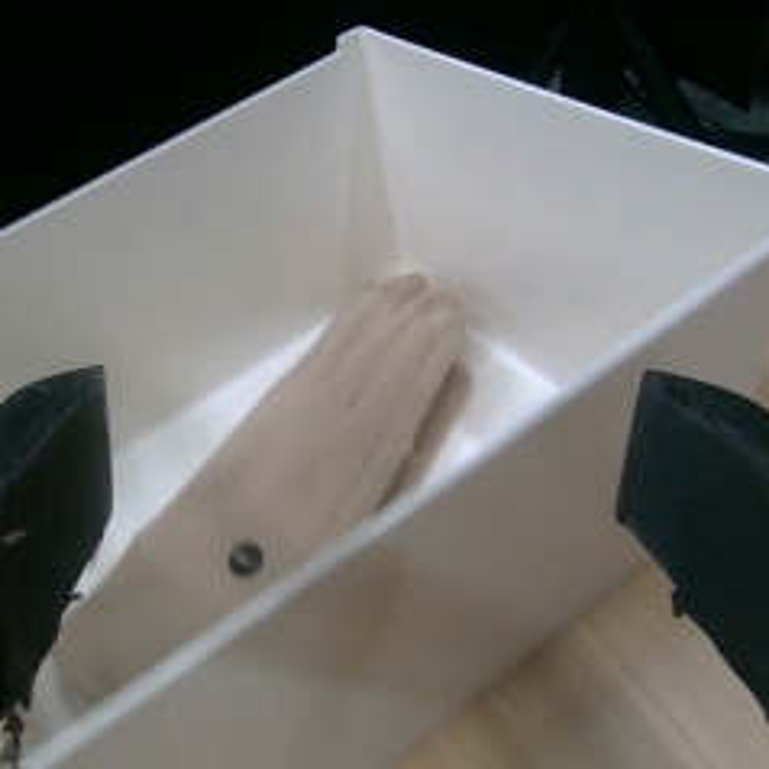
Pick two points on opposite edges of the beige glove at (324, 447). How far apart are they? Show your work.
Real size ≈ 24.5 cm
Opposite edges: (99, 695), (456, 304)
Apparent size = √((456 - 99)² + (695 - 304)²) = 529 px
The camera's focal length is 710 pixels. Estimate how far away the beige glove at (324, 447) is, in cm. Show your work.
Distance = focal length · real size / apparent size = 710 · 24.5 / 529 = 32.9 cm
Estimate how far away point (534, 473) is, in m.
0.175
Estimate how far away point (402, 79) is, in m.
0.311
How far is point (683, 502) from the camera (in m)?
0.085
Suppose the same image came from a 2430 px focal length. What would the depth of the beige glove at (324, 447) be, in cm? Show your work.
Distance = focal length · real size / apparent size = 2430 · 24.5 / 529 = 112.5 cm
